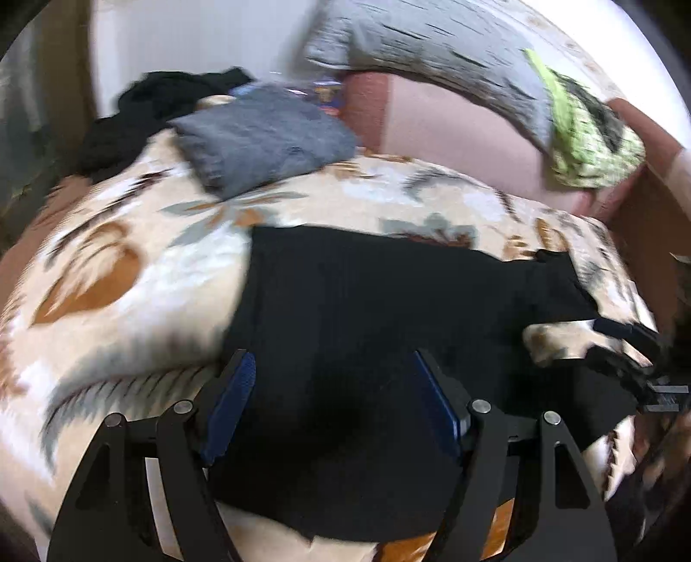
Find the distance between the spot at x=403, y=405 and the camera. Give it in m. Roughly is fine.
Approx. 0.15m
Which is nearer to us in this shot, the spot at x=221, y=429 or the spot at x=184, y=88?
The spot at x=221, y=429
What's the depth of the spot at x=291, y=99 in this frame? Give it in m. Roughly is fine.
Approx. 0.37m
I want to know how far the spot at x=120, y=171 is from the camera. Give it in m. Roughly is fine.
Approx. 0.31m
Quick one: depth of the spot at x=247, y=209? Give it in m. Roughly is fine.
Approx. 0.27m
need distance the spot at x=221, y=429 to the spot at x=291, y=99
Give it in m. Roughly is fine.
Approx. 0.47m
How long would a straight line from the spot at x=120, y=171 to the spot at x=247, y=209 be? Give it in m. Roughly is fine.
Approx. 0.28m
